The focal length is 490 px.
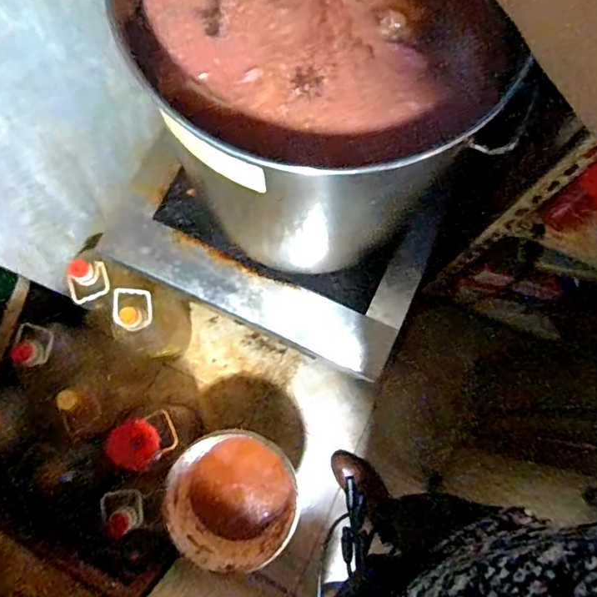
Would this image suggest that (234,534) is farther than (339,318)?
Yes

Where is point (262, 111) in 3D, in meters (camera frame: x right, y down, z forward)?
(-0.046, -0.239, 0.622)

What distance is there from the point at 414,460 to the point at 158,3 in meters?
1.260

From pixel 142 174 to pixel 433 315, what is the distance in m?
0.848

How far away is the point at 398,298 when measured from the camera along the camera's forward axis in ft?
3.426

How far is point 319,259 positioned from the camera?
1000mm

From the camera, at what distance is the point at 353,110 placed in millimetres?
615

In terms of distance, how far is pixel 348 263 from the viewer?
101.4 cm

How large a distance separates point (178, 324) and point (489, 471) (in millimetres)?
961

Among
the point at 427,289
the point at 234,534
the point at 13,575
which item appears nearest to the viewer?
the point at 13,575

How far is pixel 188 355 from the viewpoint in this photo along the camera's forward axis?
1384 millimetres

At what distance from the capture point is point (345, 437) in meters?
1.402

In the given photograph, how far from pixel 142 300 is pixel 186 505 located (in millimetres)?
505

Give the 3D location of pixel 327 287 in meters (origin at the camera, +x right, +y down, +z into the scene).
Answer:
(0.061, -0.024, 1.026)

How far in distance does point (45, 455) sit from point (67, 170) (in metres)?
0.633

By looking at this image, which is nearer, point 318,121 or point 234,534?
point 318,121

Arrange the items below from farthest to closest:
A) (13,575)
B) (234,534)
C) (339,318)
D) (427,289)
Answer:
(427,289) > (234,534) > (339,318) > (13,575)

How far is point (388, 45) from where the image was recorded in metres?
0.659

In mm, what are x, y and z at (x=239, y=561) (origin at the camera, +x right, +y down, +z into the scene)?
(-132, 592, 1092)

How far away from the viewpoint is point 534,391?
50.15 inches

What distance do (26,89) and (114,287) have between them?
45.1 centimetres

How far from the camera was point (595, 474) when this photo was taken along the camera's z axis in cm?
119.3

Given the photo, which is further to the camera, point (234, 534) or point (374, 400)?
point (374, 400)
